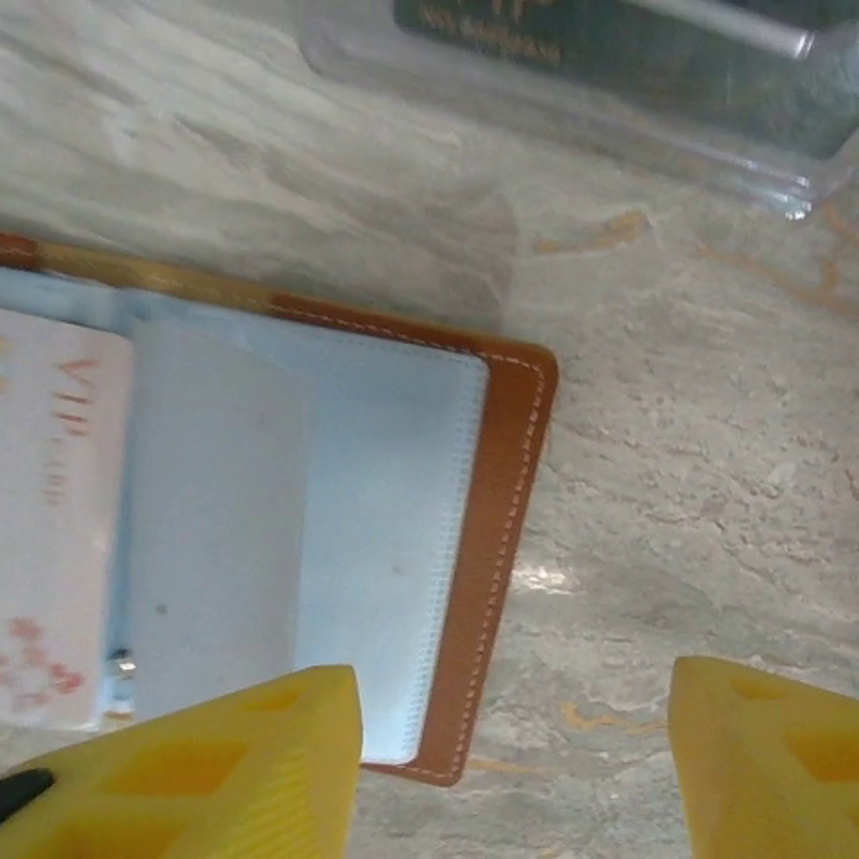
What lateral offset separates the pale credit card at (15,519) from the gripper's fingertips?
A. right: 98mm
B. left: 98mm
B
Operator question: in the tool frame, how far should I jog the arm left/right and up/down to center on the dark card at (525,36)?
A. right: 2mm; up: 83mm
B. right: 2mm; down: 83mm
A
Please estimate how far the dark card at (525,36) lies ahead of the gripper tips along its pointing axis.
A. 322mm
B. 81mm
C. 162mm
B
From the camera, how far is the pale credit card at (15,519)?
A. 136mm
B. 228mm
A
